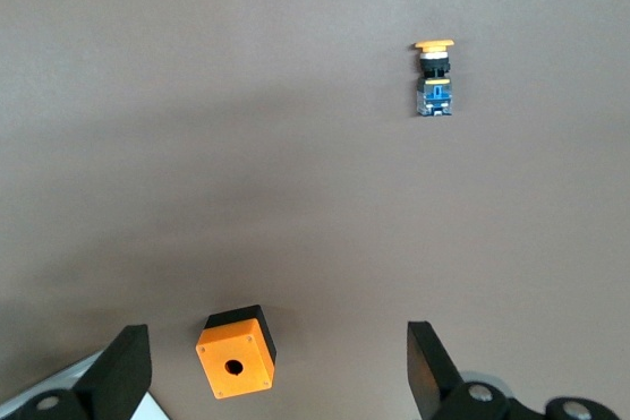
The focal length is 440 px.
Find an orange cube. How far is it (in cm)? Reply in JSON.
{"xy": [238, 354], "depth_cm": 51.1}
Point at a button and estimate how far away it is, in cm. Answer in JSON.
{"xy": [435, 80], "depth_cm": 45.3}
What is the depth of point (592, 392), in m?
0.58
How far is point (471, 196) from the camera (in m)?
0.52
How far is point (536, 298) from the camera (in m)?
0.55
